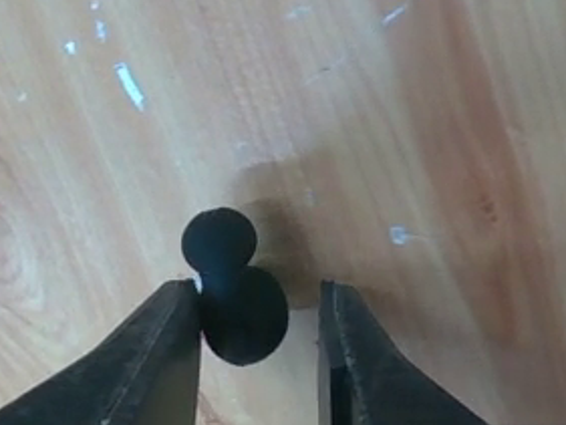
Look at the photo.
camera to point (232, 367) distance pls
17 centimeters
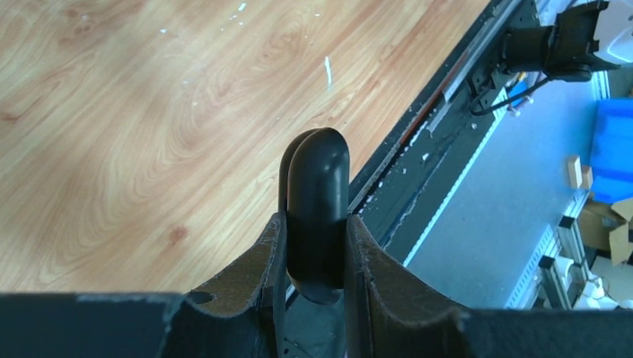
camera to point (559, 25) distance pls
49 centimeters
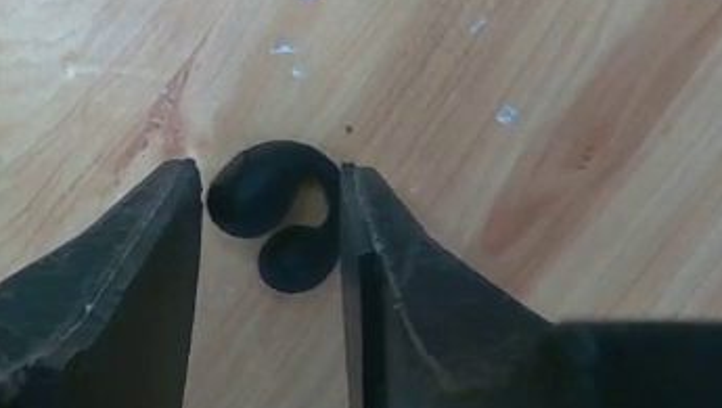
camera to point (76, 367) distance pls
7 centimeters
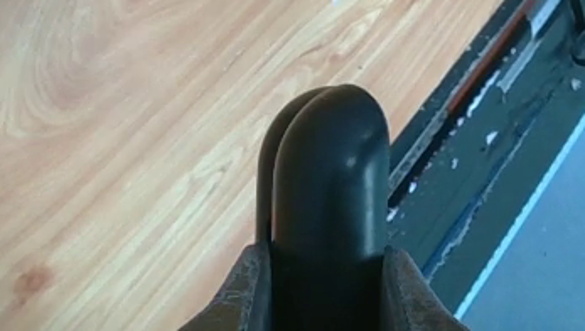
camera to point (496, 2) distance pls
48 centimeters
